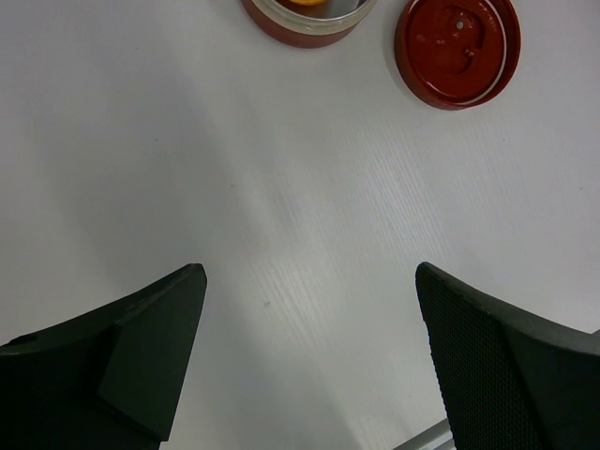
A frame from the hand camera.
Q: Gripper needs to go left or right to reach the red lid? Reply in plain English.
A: Looks like right.
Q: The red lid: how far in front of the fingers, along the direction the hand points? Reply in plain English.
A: Around 0.261 metres to go.
